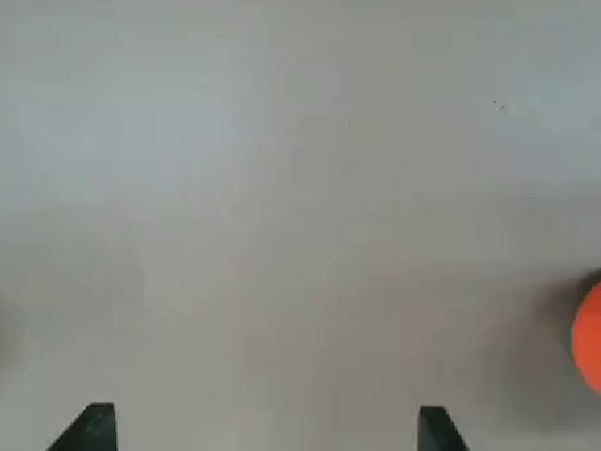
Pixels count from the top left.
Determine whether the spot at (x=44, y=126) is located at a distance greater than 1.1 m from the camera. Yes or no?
no
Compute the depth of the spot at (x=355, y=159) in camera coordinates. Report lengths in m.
Maybe 0.611 m.
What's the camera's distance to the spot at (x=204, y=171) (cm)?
Around 61.9 cm.
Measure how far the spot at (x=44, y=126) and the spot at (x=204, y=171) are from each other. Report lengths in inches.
It's about 7.9 in.
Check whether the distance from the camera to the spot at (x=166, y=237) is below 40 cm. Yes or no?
no
